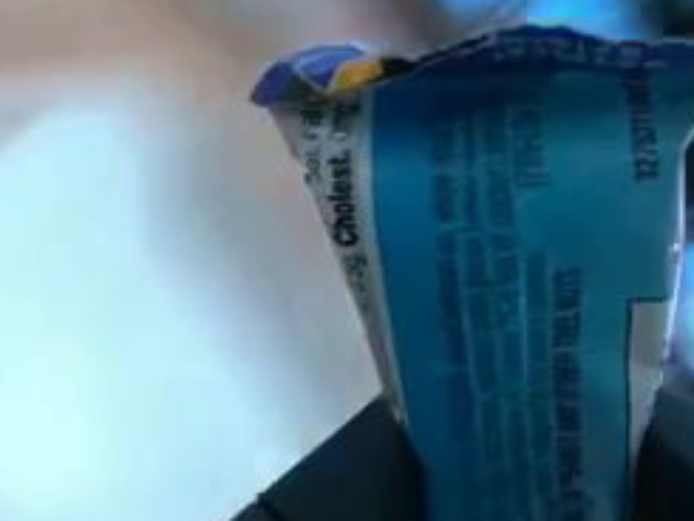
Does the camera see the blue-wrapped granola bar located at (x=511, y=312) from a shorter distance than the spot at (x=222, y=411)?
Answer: Yep.
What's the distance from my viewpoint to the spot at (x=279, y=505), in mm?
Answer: Around 74 millimeters.
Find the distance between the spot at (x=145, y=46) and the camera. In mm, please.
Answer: Around 502 millimeters.
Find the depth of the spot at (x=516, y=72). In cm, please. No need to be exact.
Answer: Around 7 centimeters.
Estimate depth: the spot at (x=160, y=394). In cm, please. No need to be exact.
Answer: Around 38 centimeters.
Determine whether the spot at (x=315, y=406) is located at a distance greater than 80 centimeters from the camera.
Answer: Nope.
